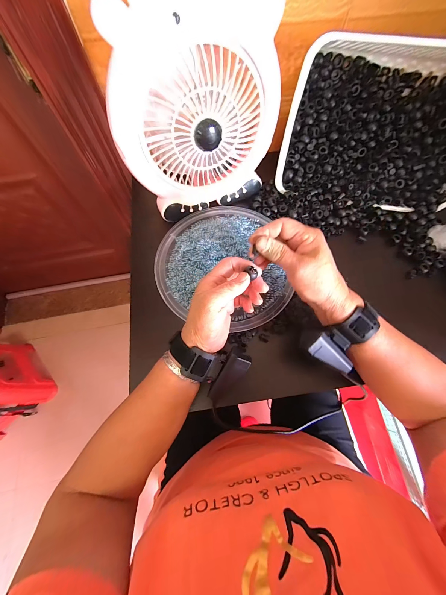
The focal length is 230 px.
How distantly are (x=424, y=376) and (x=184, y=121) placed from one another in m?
0.44

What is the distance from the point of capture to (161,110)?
288 millimetres

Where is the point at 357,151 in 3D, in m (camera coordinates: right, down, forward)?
(0.240, -0.261, 0.403)

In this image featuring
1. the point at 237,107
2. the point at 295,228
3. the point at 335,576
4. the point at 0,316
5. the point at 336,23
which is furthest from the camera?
the point at 0,316

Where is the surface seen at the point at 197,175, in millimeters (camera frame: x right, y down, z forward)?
(-42, -203, 377)

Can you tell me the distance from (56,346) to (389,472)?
1408mm

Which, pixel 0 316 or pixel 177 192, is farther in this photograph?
pixel 0 316

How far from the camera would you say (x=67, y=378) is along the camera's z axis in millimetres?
1185

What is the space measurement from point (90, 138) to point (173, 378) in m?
0.47

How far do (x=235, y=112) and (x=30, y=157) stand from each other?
24.37 inches

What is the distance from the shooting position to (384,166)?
398 millimetres

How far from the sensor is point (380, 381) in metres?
0.29

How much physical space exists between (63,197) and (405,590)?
1006mm

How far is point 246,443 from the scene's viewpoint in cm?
35.9

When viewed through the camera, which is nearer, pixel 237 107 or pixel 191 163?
pixel 237 107

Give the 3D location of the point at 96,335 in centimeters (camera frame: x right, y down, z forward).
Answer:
(-70.7, 21.1, 125.8)

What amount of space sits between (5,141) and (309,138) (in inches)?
28.30

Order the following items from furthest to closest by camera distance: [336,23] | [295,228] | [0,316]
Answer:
[0,316], [336,23], [295,228]

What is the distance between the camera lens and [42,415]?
1.06 metres

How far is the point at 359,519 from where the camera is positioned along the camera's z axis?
0.19 m

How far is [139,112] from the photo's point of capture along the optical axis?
0.28 m

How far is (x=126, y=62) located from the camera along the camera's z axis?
24.9 cm

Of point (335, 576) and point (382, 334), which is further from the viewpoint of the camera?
point (382, 334)
